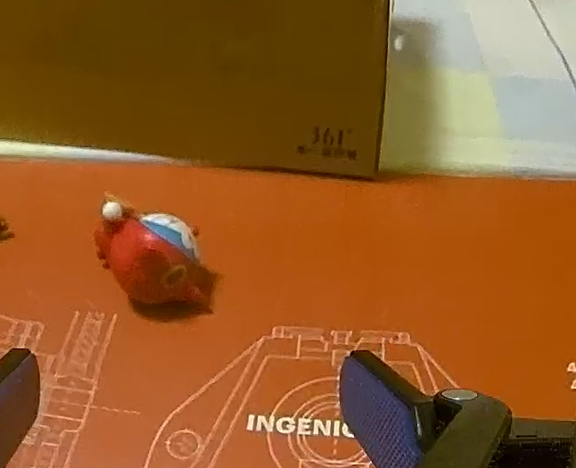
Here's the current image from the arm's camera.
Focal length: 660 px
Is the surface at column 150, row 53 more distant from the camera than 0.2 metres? Yes
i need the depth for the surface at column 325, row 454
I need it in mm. 277 millimetres from the camera.
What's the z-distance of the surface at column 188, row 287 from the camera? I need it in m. Close to 0.324 metres.
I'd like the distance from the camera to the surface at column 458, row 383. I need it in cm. The camera is 30.3 centimetres from the surface at column 458, row 383.
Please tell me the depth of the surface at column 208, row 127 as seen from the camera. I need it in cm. The depth is 40.1 centimetres.
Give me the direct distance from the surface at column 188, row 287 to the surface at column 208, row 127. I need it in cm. I get 11.9 centimetres.
